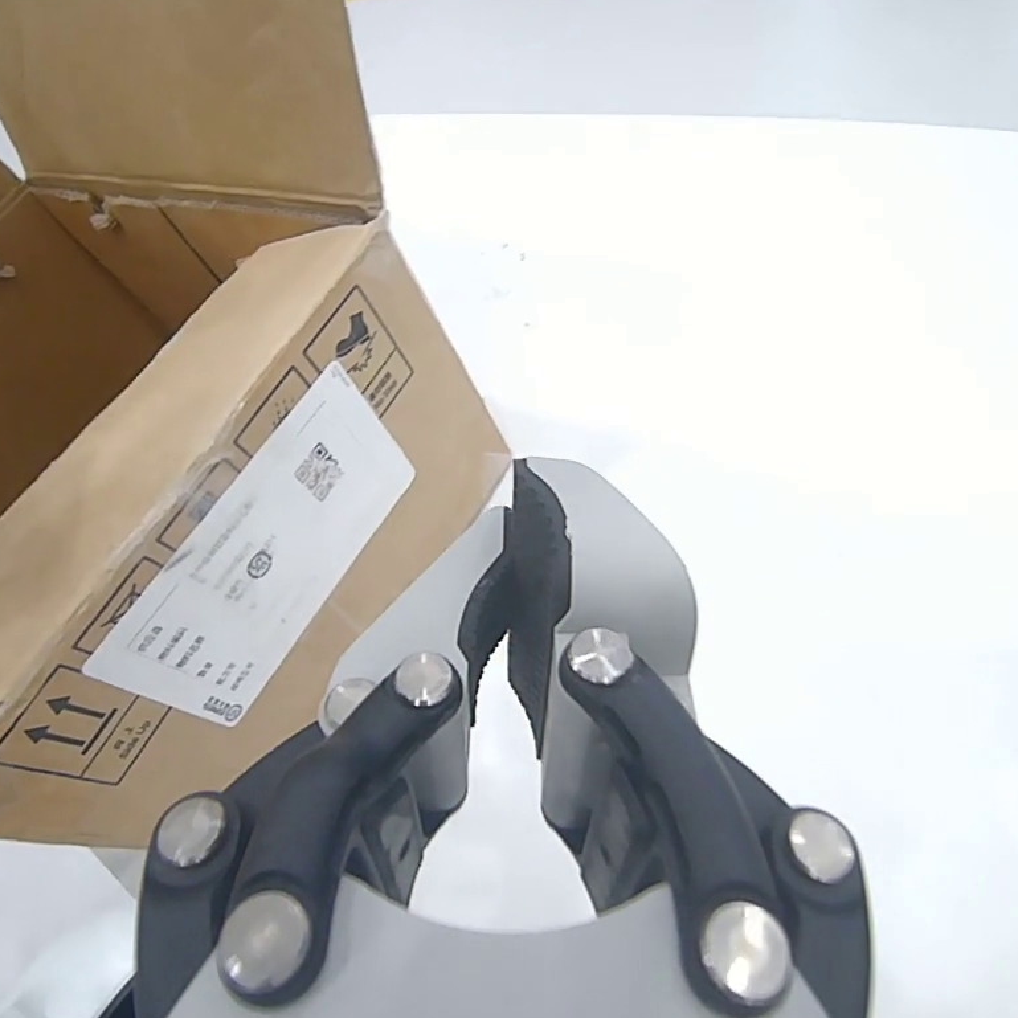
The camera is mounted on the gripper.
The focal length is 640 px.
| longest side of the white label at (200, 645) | 5.0 inches. |
